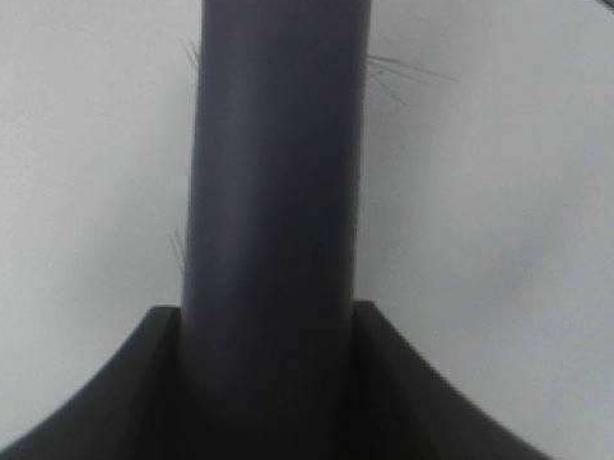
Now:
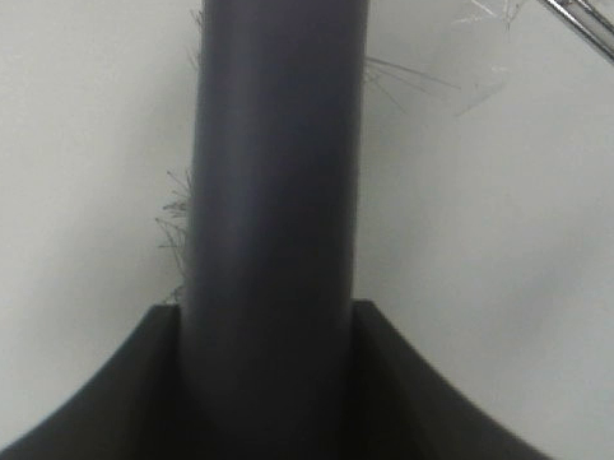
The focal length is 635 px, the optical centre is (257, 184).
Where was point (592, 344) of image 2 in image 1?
[469, 174]
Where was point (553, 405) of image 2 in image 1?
[437, 229]
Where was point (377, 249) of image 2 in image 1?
hidden
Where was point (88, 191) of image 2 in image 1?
[2, 61]
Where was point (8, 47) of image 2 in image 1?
out of view
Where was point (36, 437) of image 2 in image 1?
on the gripper
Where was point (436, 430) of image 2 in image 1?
on the gripper
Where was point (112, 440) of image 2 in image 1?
on the gripper
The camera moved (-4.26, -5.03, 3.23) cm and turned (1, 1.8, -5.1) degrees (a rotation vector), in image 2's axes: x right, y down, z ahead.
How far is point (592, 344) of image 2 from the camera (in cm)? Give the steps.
In image 1: (469, 174)
Lens distortion: small
With the camera's turn undone = (469, 174) rotated by (-1, -1.8, 5.1) degrees = (447, 203)
Disparity in x = 447 − 592 = -145 px
Pixels from centre = 447 − 257 = 190 px
Depth = (focal length × move right − pixels from centre × move ahead) / disparity = (635 × (-4.26) − 190 × 3.23) / (-145) = (-2705.1 − 613.7) / (-145) = -3318.8 / (-145) = 22.9 cm
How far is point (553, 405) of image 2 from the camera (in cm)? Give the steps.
In image 1: (437, 229)
Lens distortion: small
With the camera's turn undone = (437, 229) rotated by (-1, -1.8, 5.1) degrees = (411, 255)
Disparity in y = 255 − 405 = -150 px
Pixels from centre = 255 − 184 = 71 px
Depth = (focal length × move down − pixels from centre × move ahead) / disparity = (635 × (-5.03) − 71 × 3.23) / (-150) = (-3194.05 − 229.33) / (-150) = -3423.38 / (-150) = 22.8 cm
